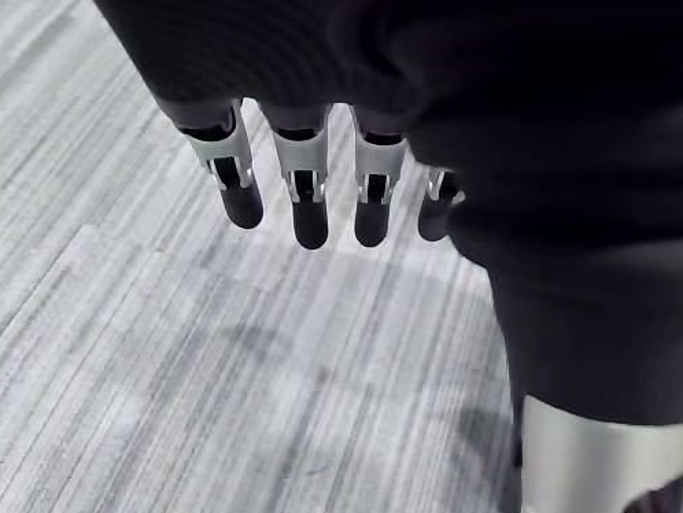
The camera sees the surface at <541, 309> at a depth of 0.051m.
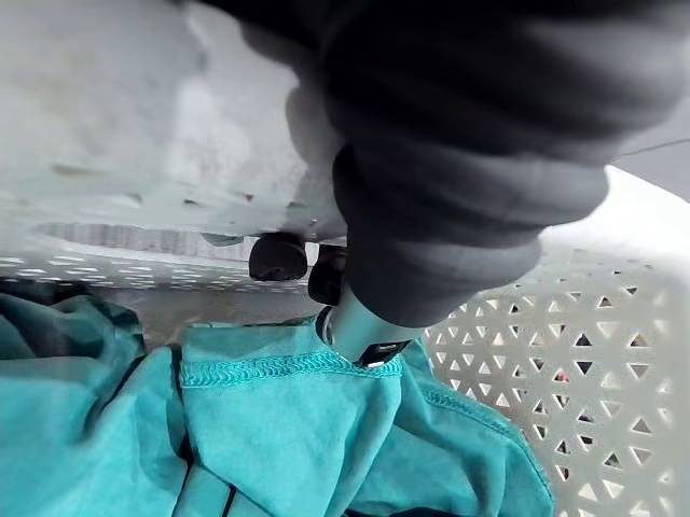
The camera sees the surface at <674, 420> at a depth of 0.138m.
